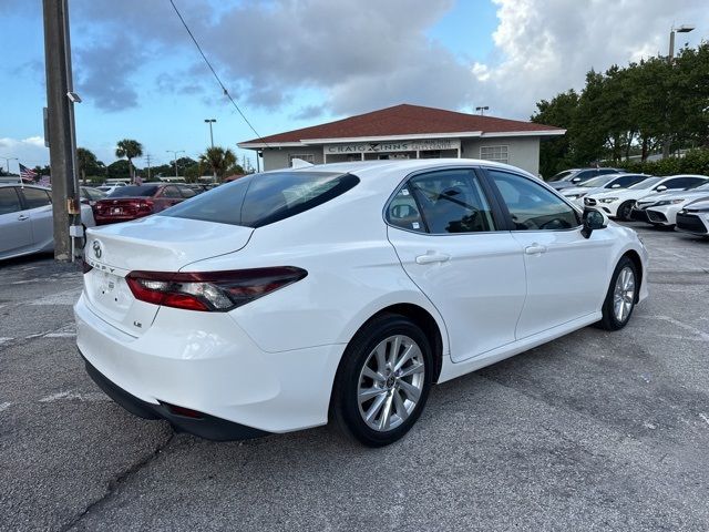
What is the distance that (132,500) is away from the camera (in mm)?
2541

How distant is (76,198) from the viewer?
9.77 m

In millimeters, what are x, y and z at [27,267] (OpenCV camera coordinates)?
(-5628, 29, 9266)

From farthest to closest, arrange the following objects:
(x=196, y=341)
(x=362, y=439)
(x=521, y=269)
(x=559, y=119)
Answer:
(x=559, y=119), (x=521, y=269), (x=362, y=439), (x=196, y=341)

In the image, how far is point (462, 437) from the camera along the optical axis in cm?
312

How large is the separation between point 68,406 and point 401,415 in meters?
2.20

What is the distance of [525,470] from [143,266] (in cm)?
216

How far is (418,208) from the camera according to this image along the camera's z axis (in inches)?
128

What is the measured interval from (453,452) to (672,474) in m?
1.10

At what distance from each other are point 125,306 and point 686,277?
7.76 m

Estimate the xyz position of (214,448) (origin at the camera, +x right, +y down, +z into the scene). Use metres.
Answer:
(-0.79, 1.02, 3.02)

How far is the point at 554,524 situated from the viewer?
2.35 meters

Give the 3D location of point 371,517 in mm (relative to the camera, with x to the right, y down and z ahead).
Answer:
(77, 1128, 2424)

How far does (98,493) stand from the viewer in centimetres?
259

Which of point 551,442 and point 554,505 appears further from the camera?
point 551,442

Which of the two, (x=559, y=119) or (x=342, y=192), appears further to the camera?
(x=559, y=119)

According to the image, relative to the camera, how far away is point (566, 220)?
4316mm

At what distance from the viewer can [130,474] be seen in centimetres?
275

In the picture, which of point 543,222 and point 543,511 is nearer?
point 543,511

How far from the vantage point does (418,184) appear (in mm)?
3314

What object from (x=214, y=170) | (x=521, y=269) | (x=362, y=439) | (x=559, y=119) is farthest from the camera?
(x=214, y=170)

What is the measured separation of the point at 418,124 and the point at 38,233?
18568mm

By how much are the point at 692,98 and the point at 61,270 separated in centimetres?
2851
